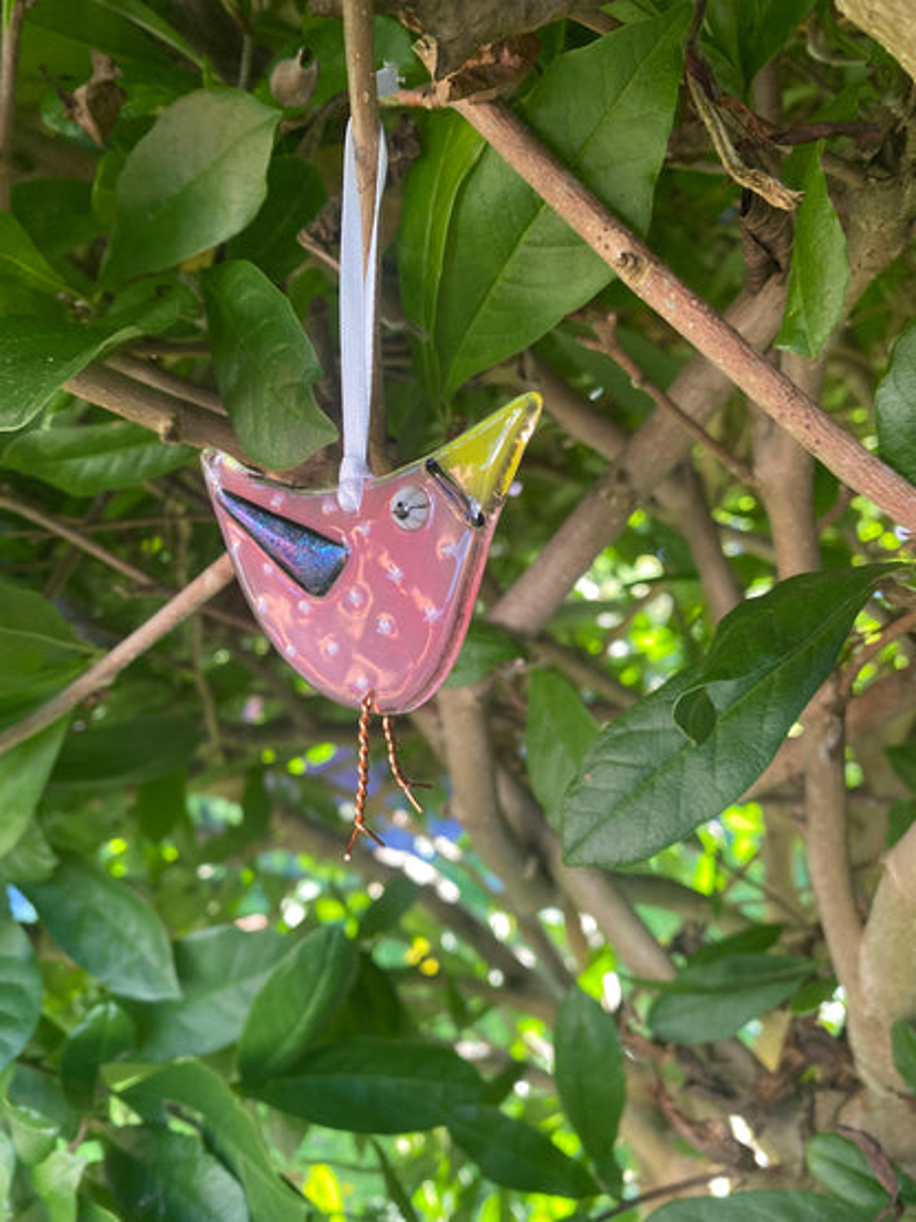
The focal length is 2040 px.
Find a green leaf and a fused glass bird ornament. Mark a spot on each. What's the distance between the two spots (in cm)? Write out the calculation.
Green leaf: at (745, 732), depth ≈ 56.2 cm
Fused glass bird ornament: at (368, 536), depth ≈ 53.7 cm
Difference across the image ≈ 11.6 cm
Depth difference = 56.2 − 53.7 = 2.5 cm
Straight-line distance = √(difference across the image² + depth difference²) = √(11.6² + 2.5²) = 11.9 cm
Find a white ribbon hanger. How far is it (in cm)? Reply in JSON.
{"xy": [360, 320], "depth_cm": 50.7}
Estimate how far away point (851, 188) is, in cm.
54.7
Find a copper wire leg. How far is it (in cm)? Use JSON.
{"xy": [362, 780], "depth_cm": 54.8}
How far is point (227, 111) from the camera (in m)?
0.568
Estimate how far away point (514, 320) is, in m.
0.580
